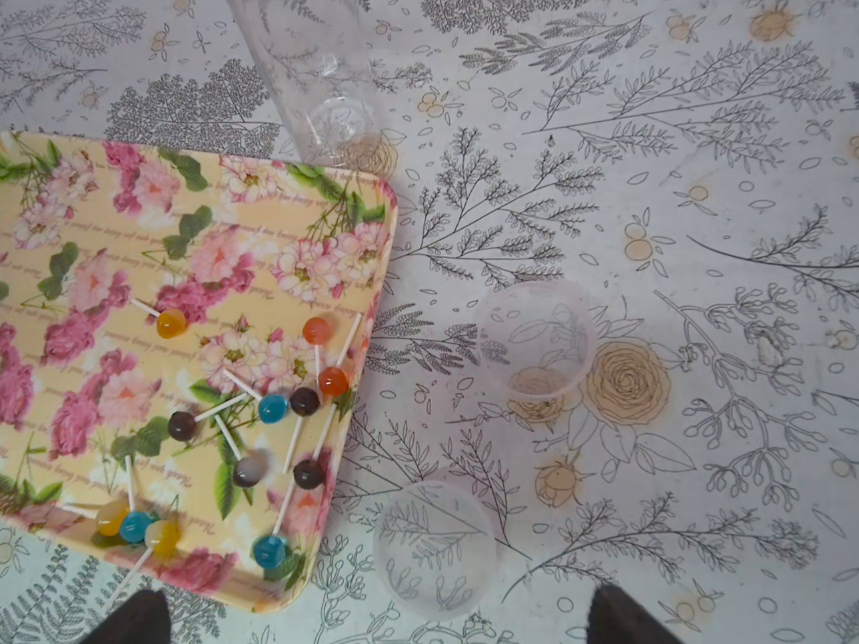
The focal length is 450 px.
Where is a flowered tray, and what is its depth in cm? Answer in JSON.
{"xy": [29, 380], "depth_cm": 26.7}
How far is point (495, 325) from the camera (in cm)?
23.3
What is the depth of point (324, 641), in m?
0.210
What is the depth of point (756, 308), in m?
0.214
